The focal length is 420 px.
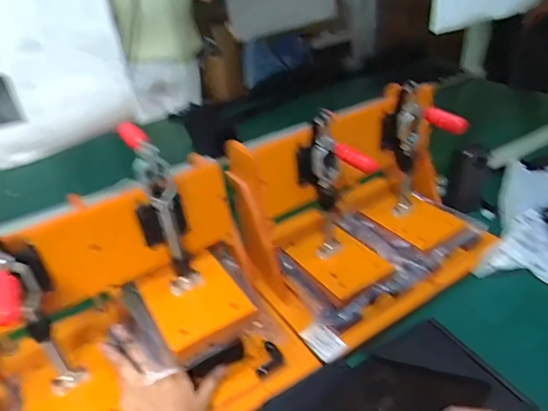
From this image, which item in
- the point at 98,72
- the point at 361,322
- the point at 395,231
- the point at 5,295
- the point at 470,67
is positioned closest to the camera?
the point at 5,295

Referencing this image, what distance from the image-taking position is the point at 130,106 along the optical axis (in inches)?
20.05

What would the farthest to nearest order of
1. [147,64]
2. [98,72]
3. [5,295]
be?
[147,64], [98,72], [5,295]

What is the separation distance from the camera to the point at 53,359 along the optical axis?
46.8cm

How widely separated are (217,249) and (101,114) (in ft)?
0.811

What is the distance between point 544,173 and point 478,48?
1.948 ft

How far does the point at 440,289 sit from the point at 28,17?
0.621 metres

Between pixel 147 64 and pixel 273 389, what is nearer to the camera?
pixel 273 389

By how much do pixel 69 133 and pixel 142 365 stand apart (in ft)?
0.928

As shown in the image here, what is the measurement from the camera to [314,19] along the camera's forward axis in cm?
120.2

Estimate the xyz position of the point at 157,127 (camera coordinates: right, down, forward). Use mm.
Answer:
(-335, -224, 1220)

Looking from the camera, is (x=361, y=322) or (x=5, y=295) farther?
(x=361, y=322)

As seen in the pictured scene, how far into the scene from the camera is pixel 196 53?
2.159 m

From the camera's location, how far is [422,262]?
2.029ft

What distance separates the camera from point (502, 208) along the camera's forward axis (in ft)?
2.469

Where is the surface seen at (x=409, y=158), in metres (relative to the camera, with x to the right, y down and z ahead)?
(0.206, -0.071, 0.647)

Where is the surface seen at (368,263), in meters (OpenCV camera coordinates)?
(0.137, 0.084, 0.618)

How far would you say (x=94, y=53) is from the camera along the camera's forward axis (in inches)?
18.41

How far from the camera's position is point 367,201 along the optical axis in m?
0.714

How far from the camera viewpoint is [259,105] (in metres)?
1.275

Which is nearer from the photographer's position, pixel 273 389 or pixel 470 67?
pixel 273 389

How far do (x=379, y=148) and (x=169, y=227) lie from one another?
0.367 metres

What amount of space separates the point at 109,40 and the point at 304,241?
0.375 metres
